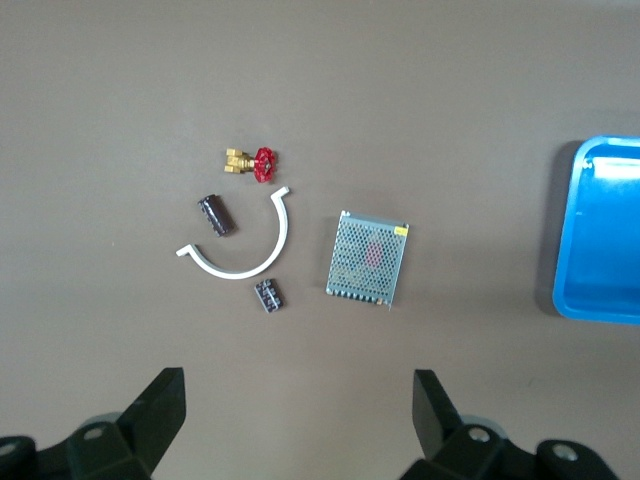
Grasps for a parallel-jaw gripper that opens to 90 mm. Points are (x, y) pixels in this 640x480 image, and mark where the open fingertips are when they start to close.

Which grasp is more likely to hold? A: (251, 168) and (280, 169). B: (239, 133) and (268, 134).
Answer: A

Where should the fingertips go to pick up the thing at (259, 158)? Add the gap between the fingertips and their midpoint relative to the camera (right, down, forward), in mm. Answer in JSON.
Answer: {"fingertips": [[251, 165], [280, 166]], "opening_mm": 44, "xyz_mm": [-85, -117, 580]}

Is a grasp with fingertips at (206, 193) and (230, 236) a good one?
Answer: Yes

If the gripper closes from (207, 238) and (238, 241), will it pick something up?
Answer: No

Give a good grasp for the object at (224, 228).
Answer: [[207, 222], [231, 207]]

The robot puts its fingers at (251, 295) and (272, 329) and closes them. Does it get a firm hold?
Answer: No

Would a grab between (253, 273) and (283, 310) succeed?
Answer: No

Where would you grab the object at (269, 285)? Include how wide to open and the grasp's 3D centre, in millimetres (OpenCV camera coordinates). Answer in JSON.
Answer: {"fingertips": [[257, 300], [283, 286]], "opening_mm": 48, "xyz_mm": [-83, 78, 611]}

